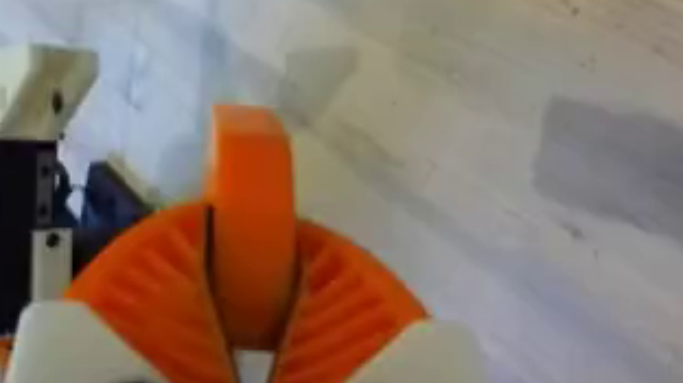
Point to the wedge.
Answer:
(252, 169)

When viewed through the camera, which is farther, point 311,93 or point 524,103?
point 311,93

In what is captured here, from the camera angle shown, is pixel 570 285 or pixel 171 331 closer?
pixel 171 331

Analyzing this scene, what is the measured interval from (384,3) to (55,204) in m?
0.191

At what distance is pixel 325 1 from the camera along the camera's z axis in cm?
43.7

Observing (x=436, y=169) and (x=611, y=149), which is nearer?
(x=611, y=149)

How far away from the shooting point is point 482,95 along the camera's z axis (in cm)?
37.0

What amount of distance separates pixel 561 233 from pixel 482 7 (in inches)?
4.12

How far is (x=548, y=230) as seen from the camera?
0.351 meters

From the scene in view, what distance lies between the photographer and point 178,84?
0.546 metres

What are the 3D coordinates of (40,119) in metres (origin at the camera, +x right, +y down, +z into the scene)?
(-0.133, -0.032, 0.341)

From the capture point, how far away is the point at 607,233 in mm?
333

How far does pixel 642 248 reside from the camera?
0.323m

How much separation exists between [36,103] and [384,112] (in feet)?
0.563

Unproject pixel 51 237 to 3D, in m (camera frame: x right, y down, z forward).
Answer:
(-0.141, 0.022, 0.375)

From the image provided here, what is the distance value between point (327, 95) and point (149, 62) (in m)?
0.189

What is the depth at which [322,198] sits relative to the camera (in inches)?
17.64

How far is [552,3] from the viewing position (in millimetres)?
342
